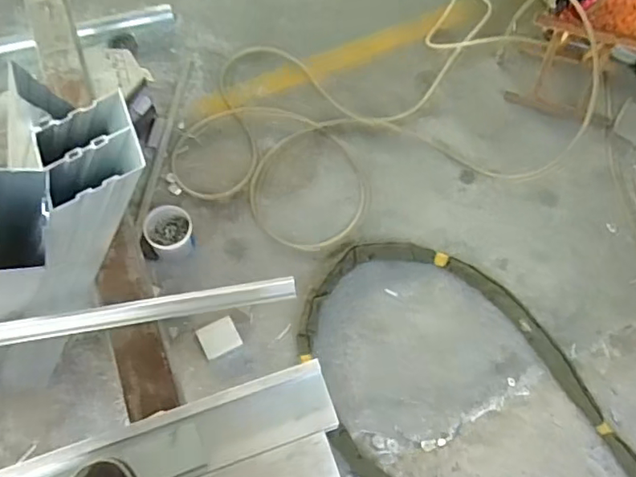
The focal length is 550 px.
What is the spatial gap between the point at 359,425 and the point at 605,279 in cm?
78.0

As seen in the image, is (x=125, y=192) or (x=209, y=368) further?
(x=209, y=368)

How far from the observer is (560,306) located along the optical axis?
146.0 cm

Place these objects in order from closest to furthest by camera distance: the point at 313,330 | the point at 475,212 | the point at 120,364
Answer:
the point at 120,364 < the point at 313,330 < the point at 475,212

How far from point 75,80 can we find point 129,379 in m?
0.641

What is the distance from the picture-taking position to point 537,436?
1.295 metres

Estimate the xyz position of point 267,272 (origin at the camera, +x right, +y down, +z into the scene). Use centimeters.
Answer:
(-13.5, 9.0, 146.1)

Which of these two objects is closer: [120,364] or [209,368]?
[120,364]

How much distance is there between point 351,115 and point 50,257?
1109 millimetres

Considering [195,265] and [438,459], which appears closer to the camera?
[438,459]

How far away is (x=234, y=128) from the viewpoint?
1681 millimetres

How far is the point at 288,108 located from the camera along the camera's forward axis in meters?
1.716

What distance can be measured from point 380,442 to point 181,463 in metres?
0.654

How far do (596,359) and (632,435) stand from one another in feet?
0.614

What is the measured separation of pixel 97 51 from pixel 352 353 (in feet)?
3.474

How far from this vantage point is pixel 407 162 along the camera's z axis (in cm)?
156.8

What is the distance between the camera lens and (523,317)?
1410mm

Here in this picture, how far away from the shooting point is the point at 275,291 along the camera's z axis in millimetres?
956

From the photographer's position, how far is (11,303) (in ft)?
2.778

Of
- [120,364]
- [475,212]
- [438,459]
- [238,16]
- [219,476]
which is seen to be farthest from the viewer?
[238,16]

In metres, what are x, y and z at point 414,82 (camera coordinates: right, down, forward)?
(0.334, -0.538, 1.896)

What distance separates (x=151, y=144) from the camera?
1.614m

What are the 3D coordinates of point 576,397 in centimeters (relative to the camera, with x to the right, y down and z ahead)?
(62.9, 38.6, 133.7)
